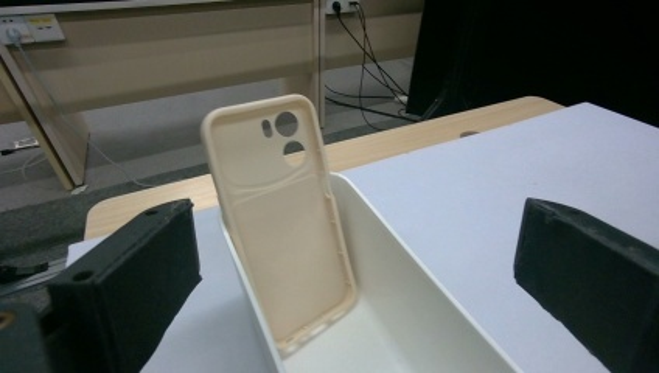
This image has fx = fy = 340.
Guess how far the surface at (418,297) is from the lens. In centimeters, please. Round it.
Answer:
20 centimeters
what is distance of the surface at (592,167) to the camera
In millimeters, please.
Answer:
441 millimeters
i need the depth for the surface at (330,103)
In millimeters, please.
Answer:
2059 millimeters
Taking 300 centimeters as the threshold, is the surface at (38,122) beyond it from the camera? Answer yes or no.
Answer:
No
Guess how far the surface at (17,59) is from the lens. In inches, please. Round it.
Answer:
44 inches
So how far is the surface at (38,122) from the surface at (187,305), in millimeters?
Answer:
1402 millimeters
